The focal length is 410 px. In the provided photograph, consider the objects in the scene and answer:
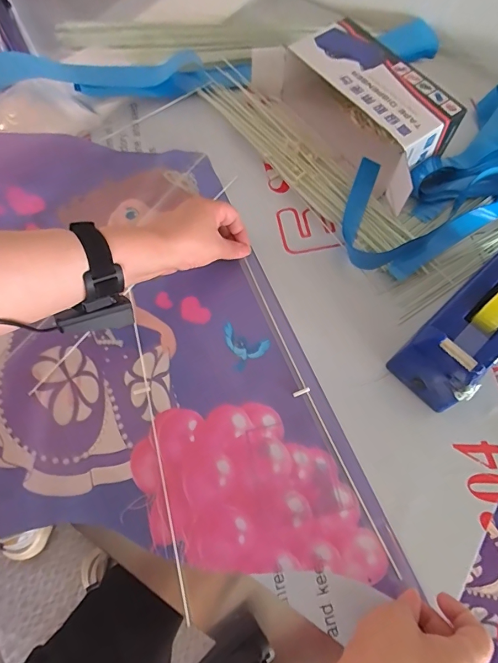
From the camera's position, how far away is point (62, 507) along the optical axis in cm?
38.0

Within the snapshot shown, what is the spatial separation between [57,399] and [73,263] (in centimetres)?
15.6

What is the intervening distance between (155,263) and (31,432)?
21.0cm

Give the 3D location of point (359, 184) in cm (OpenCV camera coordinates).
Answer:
(13.4, -17.8, 49.6)

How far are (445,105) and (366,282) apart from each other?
0.226m

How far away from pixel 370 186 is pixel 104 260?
329 mm

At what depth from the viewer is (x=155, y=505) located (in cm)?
38.4

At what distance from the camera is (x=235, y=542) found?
1.225 feet

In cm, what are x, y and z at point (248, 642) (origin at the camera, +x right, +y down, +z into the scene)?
(-0.1, 22.8, 30.0)

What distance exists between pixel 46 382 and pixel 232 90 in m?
0.471

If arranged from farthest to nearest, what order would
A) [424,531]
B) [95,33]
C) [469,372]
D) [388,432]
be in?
[95,33]
[388,432]
[424,531]
[469,372]

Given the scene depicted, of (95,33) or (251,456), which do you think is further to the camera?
(95,33)

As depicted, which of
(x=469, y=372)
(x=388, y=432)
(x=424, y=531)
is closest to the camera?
(x=469, y=372)

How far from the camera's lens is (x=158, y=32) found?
23.68 inches

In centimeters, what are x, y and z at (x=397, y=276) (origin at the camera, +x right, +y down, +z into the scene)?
(17.2, -6.4, 47.4)

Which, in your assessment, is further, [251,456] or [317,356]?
[317,356]

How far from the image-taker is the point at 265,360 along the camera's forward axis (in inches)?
17.35

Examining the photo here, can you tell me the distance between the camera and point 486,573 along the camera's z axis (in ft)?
2.080

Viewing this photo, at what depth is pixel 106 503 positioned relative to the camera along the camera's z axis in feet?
1.261

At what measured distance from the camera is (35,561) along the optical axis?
2.461ft

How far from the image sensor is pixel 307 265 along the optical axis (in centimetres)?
49.1

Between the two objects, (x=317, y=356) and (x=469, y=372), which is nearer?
(x=469, y=372)

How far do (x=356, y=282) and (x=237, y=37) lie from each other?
0.433m
